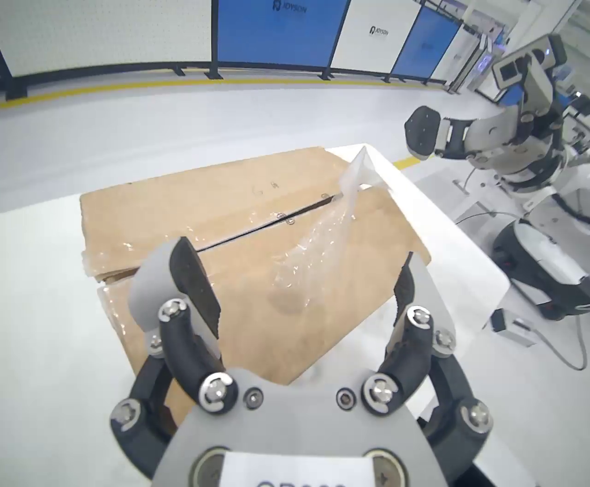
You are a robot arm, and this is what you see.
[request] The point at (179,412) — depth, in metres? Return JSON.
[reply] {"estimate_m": 0.14}
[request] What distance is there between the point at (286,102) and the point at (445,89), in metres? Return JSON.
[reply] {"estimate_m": 4.24}
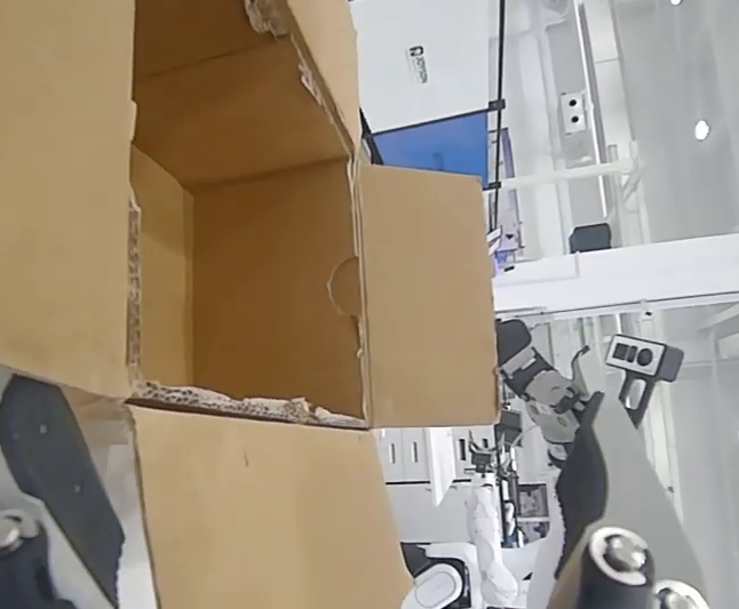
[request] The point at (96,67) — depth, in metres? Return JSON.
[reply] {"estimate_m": 0.14}
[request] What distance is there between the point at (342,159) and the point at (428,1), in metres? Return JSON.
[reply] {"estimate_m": 3.17}
